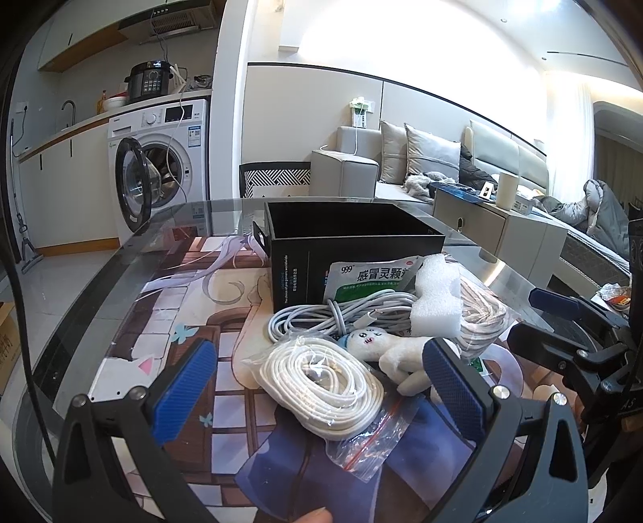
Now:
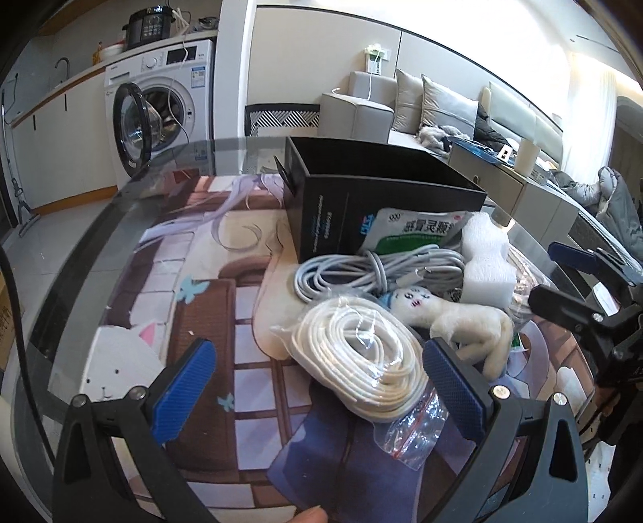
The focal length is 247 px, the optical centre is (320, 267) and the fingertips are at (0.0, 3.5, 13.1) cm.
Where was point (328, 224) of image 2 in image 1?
[295, 279]
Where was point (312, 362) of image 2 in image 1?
[274, 388]
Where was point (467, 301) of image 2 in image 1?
[415, 335]
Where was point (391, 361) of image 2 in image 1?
[344, 387]
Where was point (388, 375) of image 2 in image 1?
[339, 399]
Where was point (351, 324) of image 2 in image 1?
[307, 359]
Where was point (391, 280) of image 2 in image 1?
[350, 323]
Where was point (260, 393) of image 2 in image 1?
[234, 413]
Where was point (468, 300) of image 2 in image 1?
[417, 334]
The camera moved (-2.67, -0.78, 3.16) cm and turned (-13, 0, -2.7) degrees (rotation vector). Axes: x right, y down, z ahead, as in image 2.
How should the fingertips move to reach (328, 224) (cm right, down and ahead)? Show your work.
Match in image 1: (295, 279)
Lens distortion: small
Corrected for the turn = (295, 279) rotated by (13, 0, 2.7) degrees = (295, 221)
Shift in x = 295 - 328 = -33 px
Pixels from centre = 295 - 320 = -25 px
Depth = (focal length * move right - pixels from centre * move ahead) / shift = (247 * (-2.67) - (-25) * 3.16) / (-33) = (-659.49 - (-79)) / (-33) = -580.49 / (-33) = 17.6 cm
Right of the camera = (x - centre x) * depth / focal length = (328 - 320) * 17.6 / 247 = 0.6 cm
Down from the camera = (y - centre y) * depth / focal length = (224 - 267) * 17.6 / 247 = -3.1 cm
From the fingertips = (right, down, depth) - fingertips = (0.6, -3.1, 17.6) - (0.0, 3.5, 13.1) = (0.6, -6.6, 4.5) cm
Would closing now pinch that exact spot? no
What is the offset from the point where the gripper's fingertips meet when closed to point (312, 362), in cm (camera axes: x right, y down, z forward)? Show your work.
Match in image 1: (274, 388)
Lens distortion: too large to triangulate
Depth by eye ~ 11.5 cm
Right of the camera ~ -0.4 cm
Down from the camera ~ 4.6 cm
From the fingertips = (right, down, depth) - fingertips = (-0.4, 4.6, 11.5) - (0.0, 3.5, 13.1) = (-0.4, 1.1, -1.6) cm
Would closing now pinch that exact spot? yes
